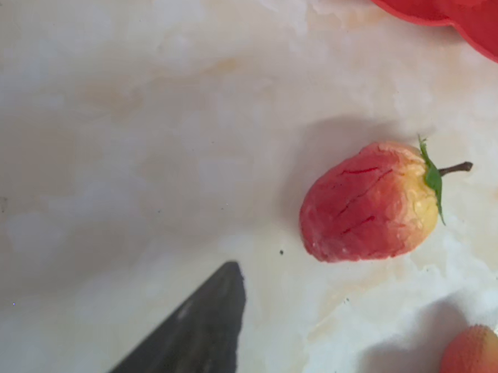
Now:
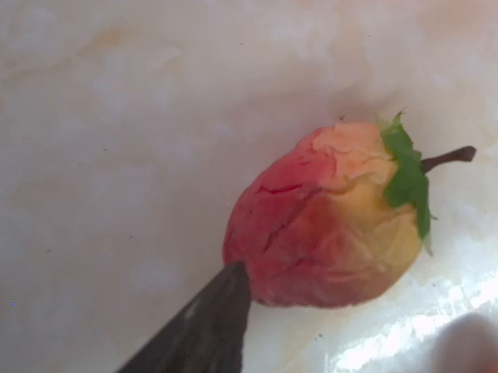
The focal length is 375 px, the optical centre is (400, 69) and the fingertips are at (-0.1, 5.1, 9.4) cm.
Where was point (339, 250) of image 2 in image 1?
[399, 211]
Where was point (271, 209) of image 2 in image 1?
[352, 183]
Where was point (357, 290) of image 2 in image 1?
[405, 238]
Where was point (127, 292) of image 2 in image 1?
[214, 248]
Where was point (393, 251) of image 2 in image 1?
[426, 218]
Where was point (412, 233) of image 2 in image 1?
[435, 210]
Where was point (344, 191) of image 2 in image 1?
[403, 174]
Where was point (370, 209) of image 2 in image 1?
[416, 189]
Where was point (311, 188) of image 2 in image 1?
[386, 169]
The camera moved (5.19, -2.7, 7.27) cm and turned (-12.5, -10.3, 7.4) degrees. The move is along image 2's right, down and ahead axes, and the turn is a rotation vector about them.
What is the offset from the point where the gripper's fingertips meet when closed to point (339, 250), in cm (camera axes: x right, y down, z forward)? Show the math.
Match in image 1: (399, 211)
Lens distortion: small
With the camera's turn undone = (399, 211) rotated by (12.5, 10.3, -7.4) degrees = (478, 120)
Disparity in x = 478 - 339 = 139 px
Pixels from centre = 478 - 400 = 78 px
Depth = (focal length * move right - pixels from centre * move ahead) / disparity = (375 * 5.19 - 78 * 7.27) / 139 = (1946.25 - 567.06) / 139 = 1379.19 / 139 = 9.9 cm
Right of the camera ≈ -1.6 cm
Down from the camera ≈ 4.5 cm
From the fingertips = (right, down, depth) - fingertips = (-1.6, 4.5, 9.9) - (-0.1, 5.1, 9.4) = (-1.5, -0.6, 0.5) cm
Between the fingers? maybe
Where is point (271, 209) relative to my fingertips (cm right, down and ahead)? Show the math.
Match in image 1: (352, 183)
Lens distortion: small
With the camera's turn undone = (352, 183) rotated by (12.5, 10.3, -7.4) degrees = (430, 98)
Disparity in x = 430 - 271 = 159 px
Pixels from centre = 430 - 400 = 30 px
Depth = (focal length * move right - pixels from centre * move ahead) / disparity = (375 * 5.19 - 30 * 7.27) / 159 = (1946.25 - 218.1) / 159 = 1728.15 / 159 = 10.9 cm
Right of the camera ≈ -3.8 cm
Down from the camera ≈ 3.8 cm
From the fingertips = (right, down, depth) - fingertips = (-3.8, 3.8, 10.9) - (-0.1, 5.1, 9.4) = (-3.7, -1.3, 1.5) cm
Between the fingers? no
